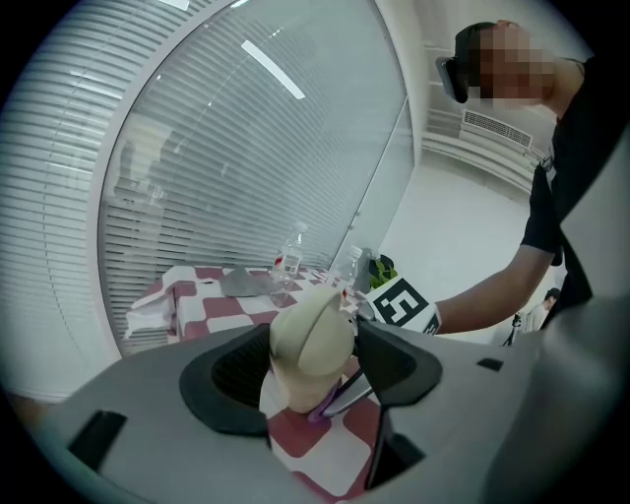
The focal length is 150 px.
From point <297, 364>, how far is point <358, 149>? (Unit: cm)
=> Around 94 centimeters
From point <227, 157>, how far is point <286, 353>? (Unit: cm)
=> Around 46 centimeters
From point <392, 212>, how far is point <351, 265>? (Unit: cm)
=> Around 171 centimeters
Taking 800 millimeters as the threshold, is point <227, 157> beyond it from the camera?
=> No
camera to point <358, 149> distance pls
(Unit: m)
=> Around 0.72 meters
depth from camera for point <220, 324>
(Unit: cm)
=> Around 24 centimeters
